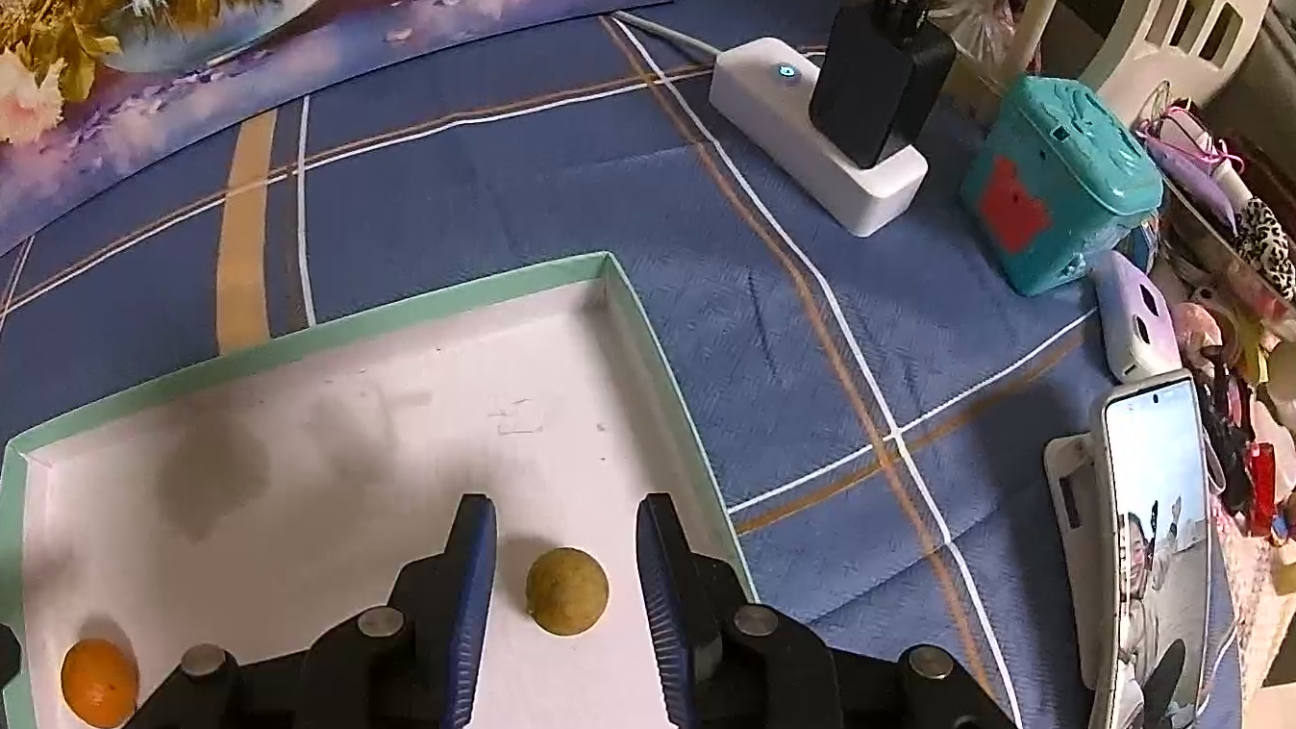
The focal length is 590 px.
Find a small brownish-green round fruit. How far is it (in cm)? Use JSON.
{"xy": [565, 582], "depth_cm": 15.9}
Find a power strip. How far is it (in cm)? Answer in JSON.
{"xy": [763, 83], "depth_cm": 25.3}
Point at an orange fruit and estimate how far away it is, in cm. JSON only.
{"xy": [95, 668], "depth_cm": 14.1}
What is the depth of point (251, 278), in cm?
23.9
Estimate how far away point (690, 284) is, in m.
0.229
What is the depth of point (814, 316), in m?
0.217
